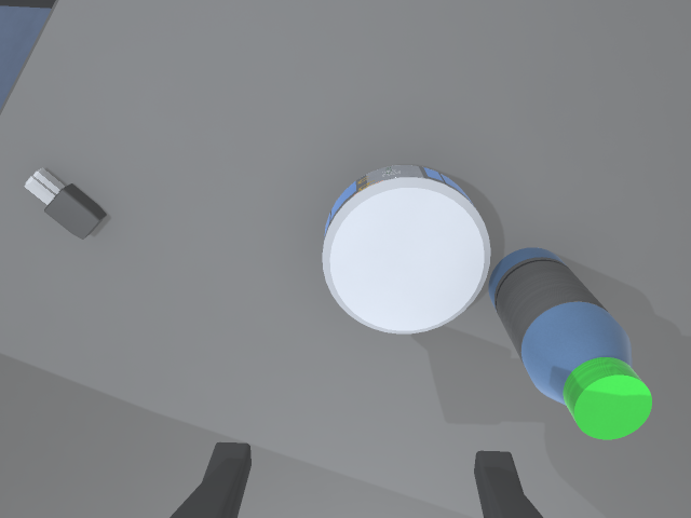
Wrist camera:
- How much distance lies between the plug at 66,204 and the bottle at 569,343, point to point in m?
- My estimate is 0.253 m.
- What's the z-distance of pixel 487,259 from the camera in m?
- 0.298 m.
- Next, the distance between the can at 405,249 and pixel 445,326. (in m)
- Around 0.076 m.
- Distance of pixel 665,335 relative to pixel 160,364 in m?
- Around 0.301 m, point to point.
- i need the depth for the plug at 66,204
(in m)
- The depth is 0.310 m.
- How far back from the lens is the bottle at 569,343 in m?
- Its depth is about 0.247 m.
- Estimate the camera's range to the can at 405,249. (in m)
- About 0.294 m.
